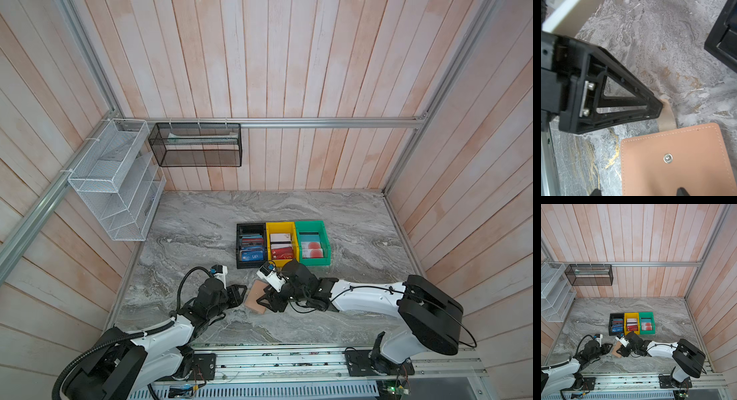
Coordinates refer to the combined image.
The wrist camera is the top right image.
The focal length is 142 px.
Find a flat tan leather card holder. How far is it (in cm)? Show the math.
Location: (681, 166)
Edges: (620, 159), (729, 158)
Apparent size = √((729 − 620)² + (159 − 158)²) = 109 px
True size ≈ 10.5 cm
Depth = focal length × true size / apparent size = 142 × 10.5 / 109 = 13.7 cm
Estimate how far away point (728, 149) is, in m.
0.144
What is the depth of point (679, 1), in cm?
23.4
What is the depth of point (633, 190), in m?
0.145
